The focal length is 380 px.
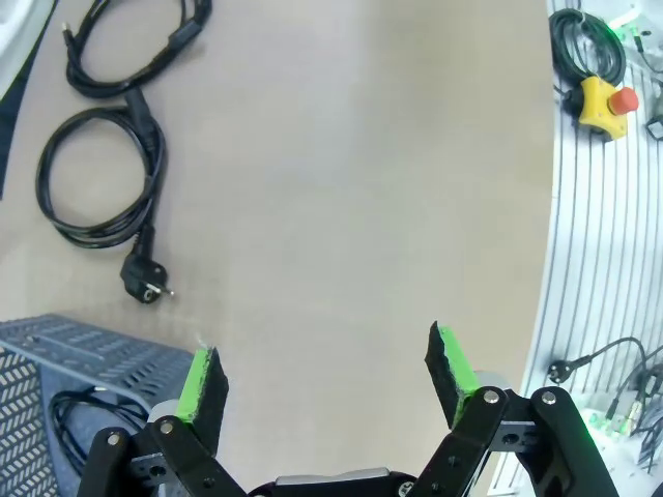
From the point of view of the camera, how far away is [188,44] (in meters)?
0.312

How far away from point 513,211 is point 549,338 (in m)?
0.268

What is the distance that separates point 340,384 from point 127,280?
0.210 metres

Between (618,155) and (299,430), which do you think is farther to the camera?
(618,155)

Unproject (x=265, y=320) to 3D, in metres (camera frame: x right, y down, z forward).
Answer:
(-0.060, 0.058, 0.325)

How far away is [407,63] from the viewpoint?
31.9cm

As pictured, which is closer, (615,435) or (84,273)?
(84,273)

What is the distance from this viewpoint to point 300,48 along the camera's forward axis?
316 millimetres

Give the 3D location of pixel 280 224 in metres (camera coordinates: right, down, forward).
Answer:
(-0.046, -0.026, 0.322)

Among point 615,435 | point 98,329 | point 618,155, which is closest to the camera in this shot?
point 98,329

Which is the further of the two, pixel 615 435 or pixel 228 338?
pixel 615 435

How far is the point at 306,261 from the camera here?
324mm

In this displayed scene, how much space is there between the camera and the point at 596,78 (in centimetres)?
41.3

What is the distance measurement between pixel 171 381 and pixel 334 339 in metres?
0.144

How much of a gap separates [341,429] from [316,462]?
46 millimetres

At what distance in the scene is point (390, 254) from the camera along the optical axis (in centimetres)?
32.5

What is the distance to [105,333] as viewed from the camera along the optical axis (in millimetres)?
307

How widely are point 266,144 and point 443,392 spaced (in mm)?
264

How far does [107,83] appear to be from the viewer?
0.979 ft

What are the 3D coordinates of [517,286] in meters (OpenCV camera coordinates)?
(0.176, 0.031, 0.330)

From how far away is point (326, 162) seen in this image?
1.053ft

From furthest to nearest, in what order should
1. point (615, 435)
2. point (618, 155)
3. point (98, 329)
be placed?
1. point (618, 155)
2. point (615, 435)
3. point (98, 329)

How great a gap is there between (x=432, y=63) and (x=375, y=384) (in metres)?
0.307
